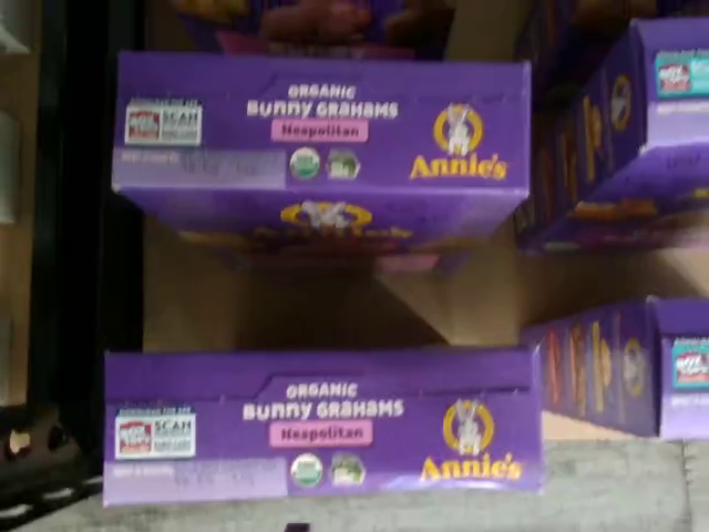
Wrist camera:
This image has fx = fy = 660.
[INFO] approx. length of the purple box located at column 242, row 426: 13 cm.
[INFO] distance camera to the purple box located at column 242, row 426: 21 cm.
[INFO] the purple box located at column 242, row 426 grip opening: 4 cm.
